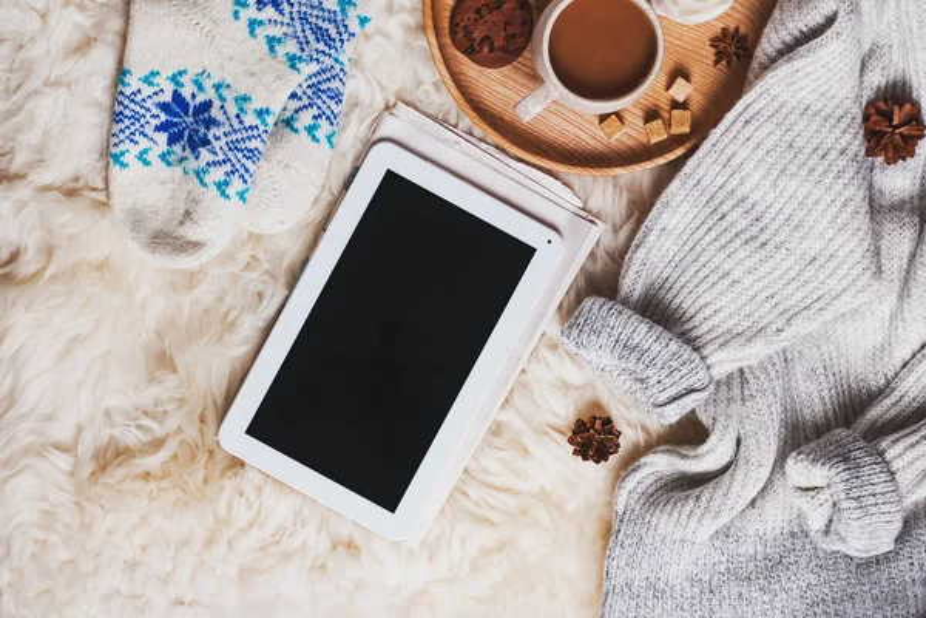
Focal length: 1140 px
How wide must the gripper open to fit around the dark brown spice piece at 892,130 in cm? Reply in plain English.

I'd say 4.1 cm.

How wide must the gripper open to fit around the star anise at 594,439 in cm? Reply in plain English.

I'd say 3.7 cm.

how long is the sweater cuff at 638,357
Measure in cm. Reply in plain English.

It measures roughly 10.3 cm.

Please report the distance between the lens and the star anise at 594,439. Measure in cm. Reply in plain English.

Looks like 80.5 cm.

